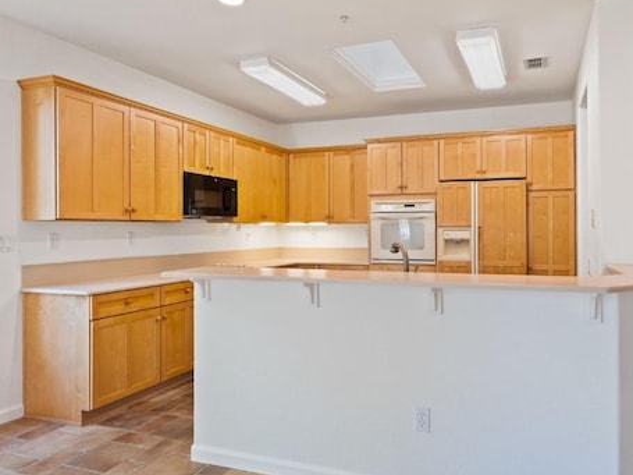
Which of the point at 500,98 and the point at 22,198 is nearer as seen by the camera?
the point at 22,198

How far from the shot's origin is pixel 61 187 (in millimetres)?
3690

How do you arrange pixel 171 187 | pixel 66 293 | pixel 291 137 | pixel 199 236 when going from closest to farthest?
pixel 66 293
pixel 171 187
pixel 199 236
pixel 291 137

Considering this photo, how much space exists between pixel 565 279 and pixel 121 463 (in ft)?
8.76

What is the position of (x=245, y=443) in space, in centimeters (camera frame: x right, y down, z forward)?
(-39, 117, 281)

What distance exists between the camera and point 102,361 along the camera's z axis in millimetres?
3638

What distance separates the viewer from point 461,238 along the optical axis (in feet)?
17.1

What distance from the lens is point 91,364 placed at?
3553mm

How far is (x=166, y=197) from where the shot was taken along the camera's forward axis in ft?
15.1

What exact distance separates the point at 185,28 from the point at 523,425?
3.43 m

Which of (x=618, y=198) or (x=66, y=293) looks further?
(x=66, y=293)

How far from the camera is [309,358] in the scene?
8.61 feet

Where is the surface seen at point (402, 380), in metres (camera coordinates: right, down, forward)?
(0.44, 0.72, 2.39)

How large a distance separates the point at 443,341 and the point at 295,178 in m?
4.56

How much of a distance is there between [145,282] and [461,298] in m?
2.81

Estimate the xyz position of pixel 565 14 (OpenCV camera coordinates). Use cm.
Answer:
(172, -154, 314)

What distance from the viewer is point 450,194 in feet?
17.4

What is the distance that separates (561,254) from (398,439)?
333 cm

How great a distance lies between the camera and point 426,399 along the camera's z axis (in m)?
2.34

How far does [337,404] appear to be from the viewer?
255 cm

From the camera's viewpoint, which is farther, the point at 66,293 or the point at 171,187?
the point at 171,187

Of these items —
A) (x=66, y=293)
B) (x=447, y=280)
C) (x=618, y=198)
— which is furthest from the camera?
(x=66, y=293)

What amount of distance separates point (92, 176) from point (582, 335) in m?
3.57
